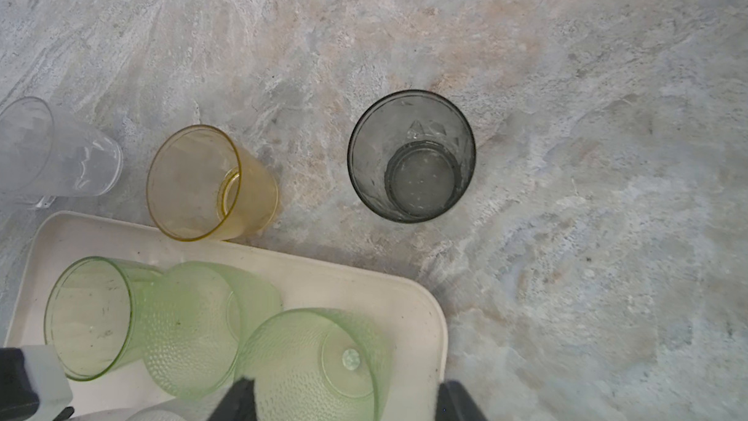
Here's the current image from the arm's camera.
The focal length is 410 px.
- How far does the hand have to reach forward to get level with the tray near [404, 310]?
- around 6.2 inches
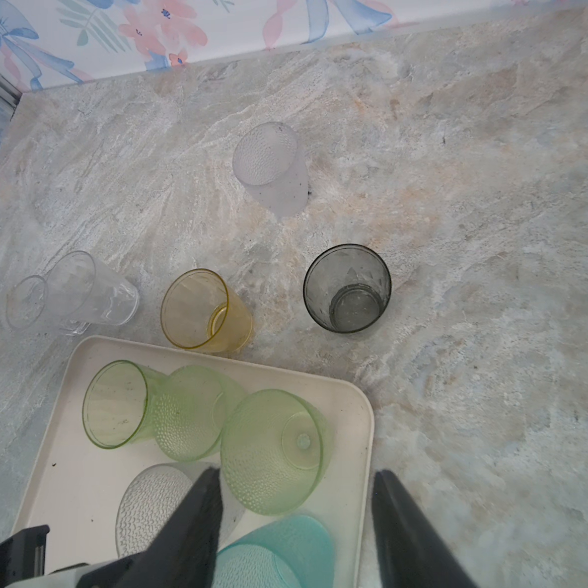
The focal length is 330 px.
- How far does the hand have to reach forward to get level with the tray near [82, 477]?
- around 7.8 inches
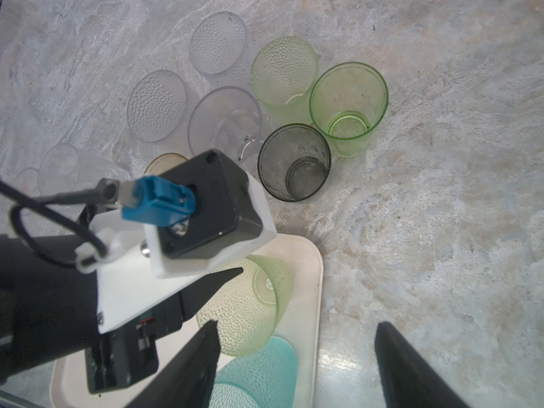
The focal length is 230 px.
- How far does the hand have to reach forward to get level with the tray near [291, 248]?
- around 6.8 inches
